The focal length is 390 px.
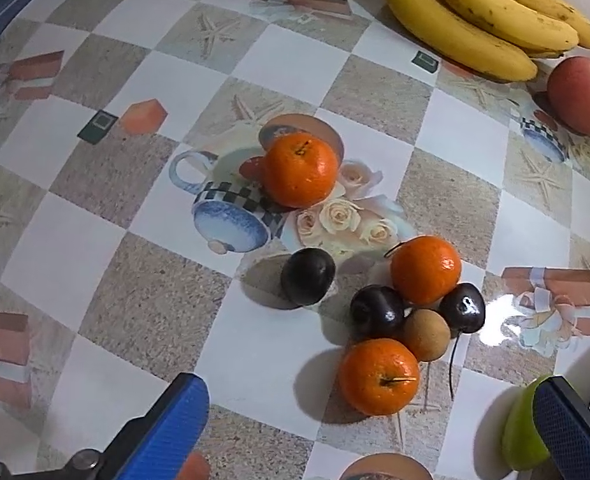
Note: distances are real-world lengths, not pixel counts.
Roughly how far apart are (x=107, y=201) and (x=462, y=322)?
20.6 centimetres

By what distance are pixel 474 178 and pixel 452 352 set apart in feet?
0.381

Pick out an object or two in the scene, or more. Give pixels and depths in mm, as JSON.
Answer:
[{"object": "lone tangerine", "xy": [299, 170], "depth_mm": 190}, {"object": "checked cloth", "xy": [62, 253], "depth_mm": 194}, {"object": "dark plum", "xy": [307, 275], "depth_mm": 180}]

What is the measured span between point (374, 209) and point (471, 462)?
0.155 m

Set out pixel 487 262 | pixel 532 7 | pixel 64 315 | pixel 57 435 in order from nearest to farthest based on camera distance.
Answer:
pixel 57 435, pixel 64 315, pixel 487 262, pixel 532 7

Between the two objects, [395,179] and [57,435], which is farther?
[395,179]

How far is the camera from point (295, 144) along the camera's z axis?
195mm

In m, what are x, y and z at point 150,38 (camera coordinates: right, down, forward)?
(-0.115, -0.150, 0.254)

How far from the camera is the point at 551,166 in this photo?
0.824 feet

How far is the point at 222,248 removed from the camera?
20.4 centimetres

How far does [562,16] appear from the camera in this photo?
249 millimetres

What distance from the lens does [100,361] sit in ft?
0.574

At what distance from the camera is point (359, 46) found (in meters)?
0.270

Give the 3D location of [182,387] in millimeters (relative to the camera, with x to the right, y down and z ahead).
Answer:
(-32, 39, 99)

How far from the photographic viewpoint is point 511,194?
23.5cm

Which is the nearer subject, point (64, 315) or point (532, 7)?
point (64, 315)

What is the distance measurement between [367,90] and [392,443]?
0.221m

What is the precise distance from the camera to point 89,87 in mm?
235
